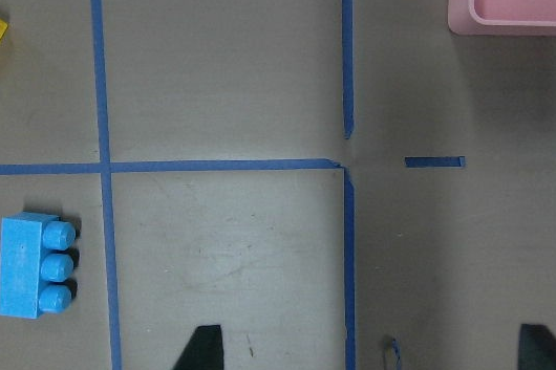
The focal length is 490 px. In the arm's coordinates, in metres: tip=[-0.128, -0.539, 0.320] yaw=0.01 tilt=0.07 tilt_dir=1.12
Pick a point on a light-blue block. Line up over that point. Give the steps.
Light-blue block: pixel (31, 237)
Going straight down, the gripper lands at: (342, 198)
Offset right in the picture ≈ -0.292 m
Offset up in the picture ≈ -0.027 m
Picture right, in the arm's axes = (cos(yaw), sin(yaw)) = (cos(0.01), sin(0.01)) = (1.000, 0.010)
Picture up, in the arm's axes = (-sin(yaw), cos(yaw)) = (-0.010, 1.000)
Move = offset right * picture right + offset up * picture up = -0.292 * (1.000, 0.010) + (-0.027) * (-0.010, 1.000) = (-0.292, -0.030) m
Target = tip + move = (-0.128, -0.539) + (-0.292, -0.030) = (-0.420, -0.569) m
Length of the move = sqrt((-0.292)^2 + (-0.030)^2) = 0.294 m
Already lined up (within 0.02 m)? 0.294 >= 0.02, so no
